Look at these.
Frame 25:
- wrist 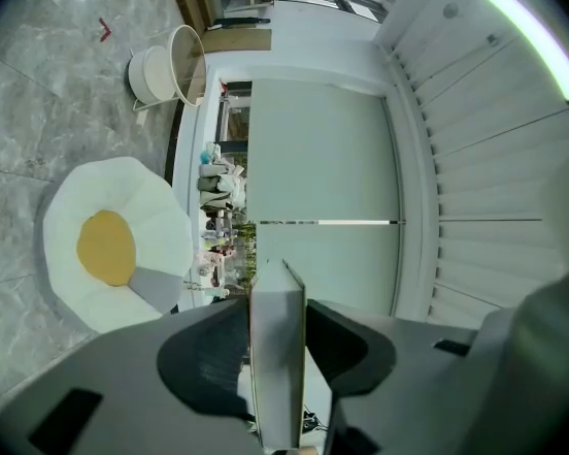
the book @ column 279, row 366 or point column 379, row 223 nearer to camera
the book @ column 279, row 366
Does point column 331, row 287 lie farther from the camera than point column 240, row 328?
yes
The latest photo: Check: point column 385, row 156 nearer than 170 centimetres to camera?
yes
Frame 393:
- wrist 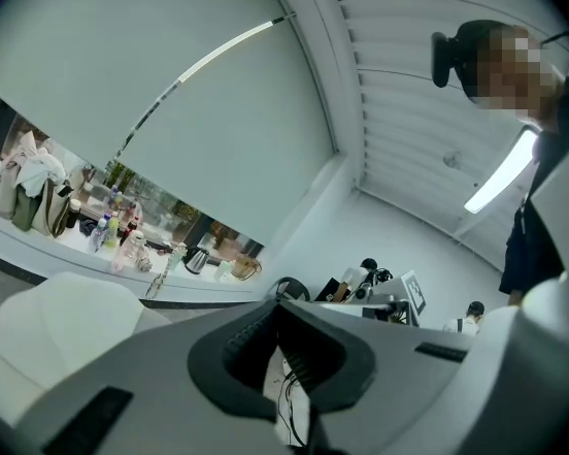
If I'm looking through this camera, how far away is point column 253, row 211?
140.2 centimetres
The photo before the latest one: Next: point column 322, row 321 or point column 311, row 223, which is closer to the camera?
point column 322, row 321
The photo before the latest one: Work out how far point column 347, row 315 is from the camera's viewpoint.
6.7 centimetres
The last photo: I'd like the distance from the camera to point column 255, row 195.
133.5 centimetres
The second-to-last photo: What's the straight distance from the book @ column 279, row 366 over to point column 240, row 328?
3.7 centimetres
